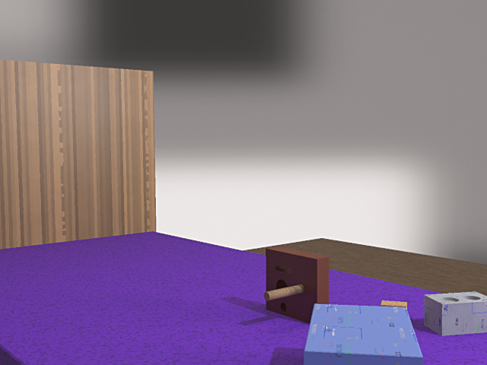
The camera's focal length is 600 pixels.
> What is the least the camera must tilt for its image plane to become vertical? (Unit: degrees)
4
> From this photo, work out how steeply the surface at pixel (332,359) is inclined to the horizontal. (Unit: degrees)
90
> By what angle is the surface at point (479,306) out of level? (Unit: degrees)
89
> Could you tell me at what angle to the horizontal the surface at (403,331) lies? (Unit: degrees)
0
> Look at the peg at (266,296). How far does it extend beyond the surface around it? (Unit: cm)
6
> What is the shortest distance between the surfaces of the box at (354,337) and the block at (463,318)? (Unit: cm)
11
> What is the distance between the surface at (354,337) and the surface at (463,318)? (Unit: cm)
27
